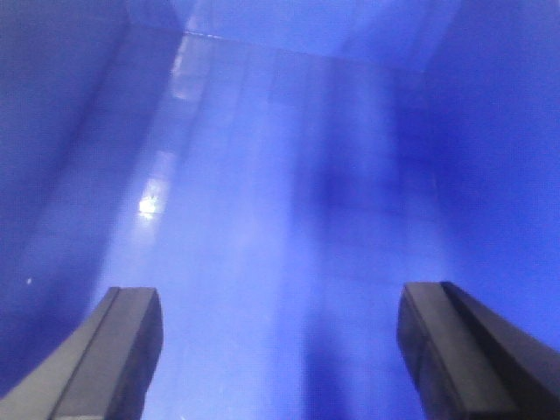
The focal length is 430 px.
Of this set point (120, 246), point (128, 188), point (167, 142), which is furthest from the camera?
point (167, 142)

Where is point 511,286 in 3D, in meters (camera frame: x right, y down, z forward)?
(0.136, 0.053, 0.255)

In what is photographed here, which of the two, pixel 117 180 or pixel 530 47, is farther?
pixel 117 180

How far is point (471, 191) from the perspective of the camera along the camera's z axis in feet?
1.041

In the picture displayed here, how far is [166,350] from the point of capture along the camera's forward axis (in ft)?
0.894

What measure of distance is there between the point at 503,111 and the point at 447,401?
0.867 ft

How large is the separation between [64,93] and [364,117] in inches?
9.98

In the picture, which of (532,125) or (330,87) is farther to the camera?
(330,87)

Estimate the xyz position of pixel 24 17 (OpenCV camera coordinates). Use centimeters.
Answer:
(-16.1, -11.3, 27.8)

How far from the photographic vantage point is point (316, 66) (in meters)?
0.438

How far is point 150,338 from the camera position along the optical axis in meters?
0.101

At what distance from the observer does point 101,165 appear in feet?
1.139

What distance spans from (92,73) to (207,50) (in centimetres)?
11.2

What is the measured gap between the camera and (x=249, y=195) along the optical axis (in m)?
0.341

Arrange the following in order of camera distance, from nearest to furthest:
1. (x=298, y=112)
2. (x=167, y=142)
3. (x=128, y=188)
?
(x=128, y=188) < (x=167, y=142) < (x=298, y=112)

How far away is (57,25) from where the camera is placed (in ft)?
1.039

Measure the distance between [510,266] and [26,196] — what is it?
0.320m

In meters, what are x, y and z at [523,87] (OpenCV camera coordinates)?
(0.155, -0.069, 0.276)

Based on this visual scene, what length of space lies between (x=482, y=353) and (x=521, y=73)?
0.254 m

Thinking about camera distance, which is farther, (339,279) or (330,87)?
(330,87)

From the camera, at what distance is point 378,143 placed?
38.7cm

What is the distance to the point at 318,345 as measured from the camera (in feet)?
0.928

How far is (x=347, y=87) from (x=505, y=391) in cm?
37.8
